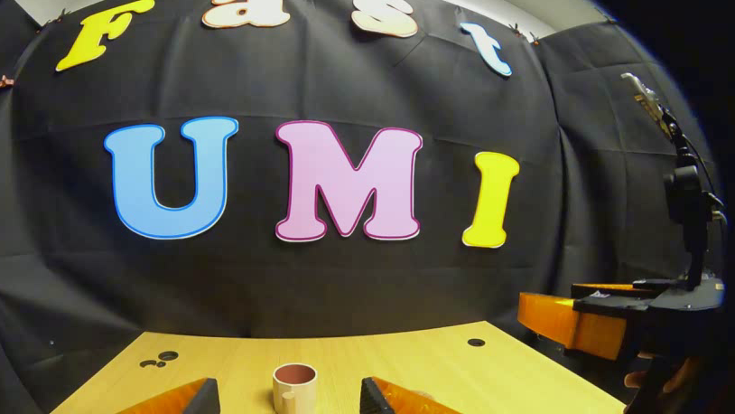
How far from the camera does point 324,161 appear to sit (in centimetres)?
63.8

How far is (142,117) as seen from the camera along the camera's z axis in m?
0.493

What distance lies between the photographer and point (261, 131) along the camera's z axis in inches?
23.33

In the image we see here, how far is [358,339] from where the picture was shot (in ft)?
2.322

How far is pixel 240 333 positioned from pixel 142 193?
468mm

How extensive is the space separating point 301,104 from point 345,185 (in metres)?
0.236

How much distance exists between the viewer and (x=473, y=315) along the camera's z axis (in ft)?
2.688

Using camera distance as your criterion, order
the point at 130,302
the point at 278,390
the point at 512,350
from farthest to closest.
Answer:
1. the point at 512,350
2. the point at 130,302
3. the point at 278,390

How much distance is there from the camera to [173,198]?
1.760ft

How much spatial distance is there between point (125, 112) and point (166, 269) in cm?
46.1

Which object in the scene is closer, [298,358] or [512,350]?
[298,358]

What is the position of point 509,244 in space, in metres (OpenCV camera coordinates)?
(0.448, 0.107, 0.818)

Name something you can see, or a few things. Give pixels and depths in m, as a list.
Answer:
- cup [294,390]: 0.337 m
- wooden table [493,373]: 0.522 m

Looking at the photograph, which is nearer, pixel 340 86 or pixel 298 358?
pixel 298 358

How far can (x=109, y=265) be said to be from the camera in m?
0.486

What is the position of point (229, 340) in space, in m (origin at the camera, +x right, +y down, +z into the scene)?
(-0.345, 0.389, 0.609)

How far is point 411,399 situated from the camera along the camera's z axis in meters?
0.109

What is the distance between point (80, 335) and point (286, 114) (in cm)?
85.0
